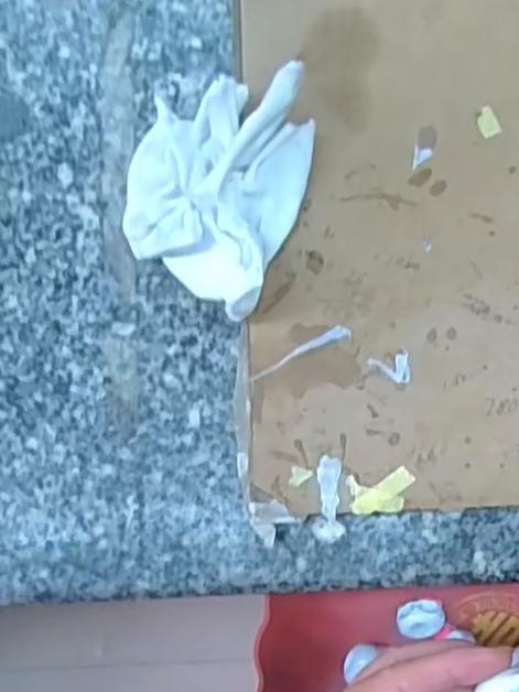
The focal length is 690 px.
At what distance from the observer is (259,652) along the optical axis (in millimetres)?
343

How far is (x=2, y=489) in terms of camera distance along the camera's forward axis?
332 mm

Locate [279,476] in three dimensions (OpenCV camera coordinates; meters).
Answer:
(0.008, 0.054, 0.282)

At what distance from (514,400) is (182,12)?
236mm

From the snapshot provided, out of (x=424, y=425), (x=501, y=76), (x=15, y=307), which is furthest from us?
(x=15, y=307)

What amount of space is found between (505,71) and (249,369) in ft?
0.533

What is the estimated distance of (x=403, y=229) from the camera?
29.6cm

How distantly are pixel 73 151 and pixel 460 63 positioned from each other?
0.180 metres

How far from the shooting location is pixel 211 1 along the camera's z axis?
1.188 ft

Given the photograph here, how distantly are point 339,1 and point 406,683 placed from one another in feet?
0.929

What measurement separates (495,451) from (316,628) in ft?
0.538

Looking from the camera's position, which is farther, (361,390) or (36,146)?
(36,146)

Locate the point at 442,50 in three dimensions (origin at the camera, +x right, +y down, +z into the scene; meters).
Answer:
(0.078, -0.120, 0.311)

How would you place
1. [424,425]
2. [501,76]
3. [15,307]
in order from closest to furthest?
[424,425] < [501,76] < [15,307]

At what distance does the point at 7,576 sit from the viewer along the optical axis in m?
0.321

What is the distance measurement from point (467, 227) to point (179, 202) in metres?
0.114

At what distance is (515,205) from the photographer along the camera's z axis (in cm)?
28.7

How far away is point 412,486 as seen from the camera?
0.880 feet

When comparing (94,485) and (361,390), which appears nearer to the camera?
(361,390)

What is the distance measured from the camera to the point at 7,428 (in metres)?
0.340

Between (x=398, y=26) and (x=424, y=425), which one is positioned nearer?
(x=424, y=425)

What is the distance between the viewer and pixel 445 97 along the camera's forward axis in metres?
0.306

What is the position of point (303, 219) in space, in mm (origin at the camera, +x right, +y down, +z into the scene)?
(20, -50, 306)
